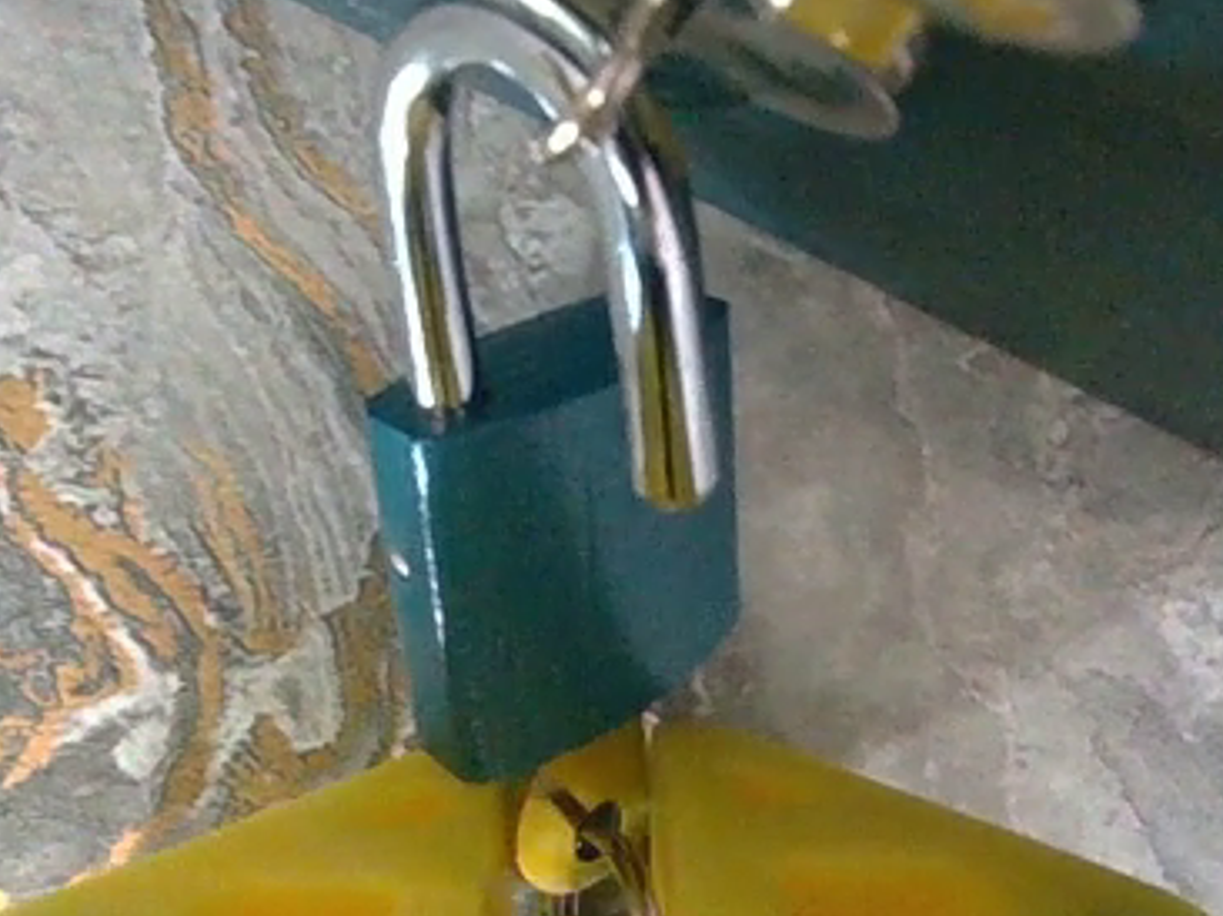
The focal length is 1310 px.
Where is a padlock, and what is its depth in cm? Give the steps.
Pixel: (559, 569)
Edges: (404, 383), (728, 368)
Size in the image = sqrt((728 - 404)^2 + (383 - 368)^2) = 324 px
True size ≈ 1.9 cm
Depth = focal length * true size / size in the image = 1310 * 1.9 / 324 = 7.7 cm
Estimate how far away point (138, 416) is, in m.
0.095
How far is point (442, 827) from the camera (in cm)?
7.6
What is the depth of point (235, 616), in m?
0.095
